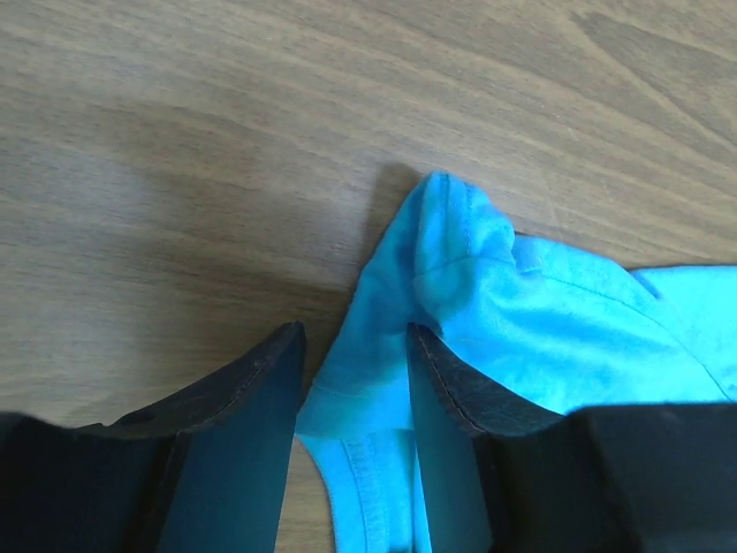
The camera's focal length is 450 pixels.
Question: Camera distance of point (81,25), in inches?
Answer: Approx. 4.4in.

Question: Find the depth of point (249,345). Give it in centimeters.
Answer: Approx. 14.8cm.

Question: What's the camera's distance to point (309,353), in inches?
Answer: Approx. 6.2in.

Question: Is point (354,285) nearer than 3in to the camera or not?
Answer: Nope.

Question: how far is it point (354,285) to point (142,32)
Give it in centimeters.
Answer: Approx. 9.4cm.

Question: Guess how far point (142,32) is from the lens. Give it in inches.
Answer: Approx. 4.6in.

